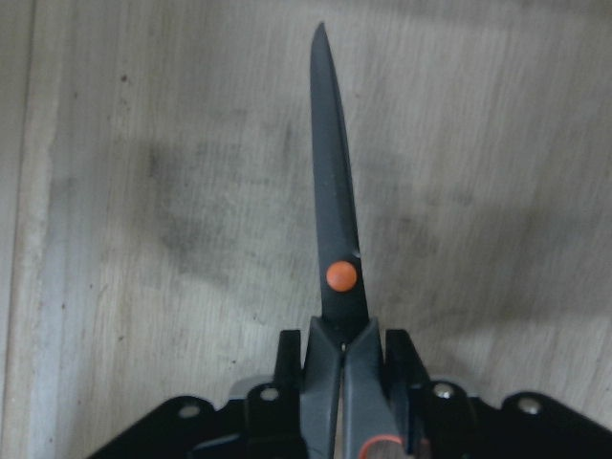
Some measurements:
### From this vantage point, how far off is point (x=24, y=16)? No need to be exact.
120 mm

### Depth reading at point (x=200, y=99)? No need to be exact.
157 mm

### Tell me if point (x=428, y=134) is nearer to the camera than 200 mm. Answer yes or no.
yes

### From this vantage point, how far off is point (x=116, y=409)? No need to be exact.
173 mm

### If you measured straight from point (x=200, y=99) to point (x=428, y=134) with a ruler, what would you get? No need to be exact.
82 mm

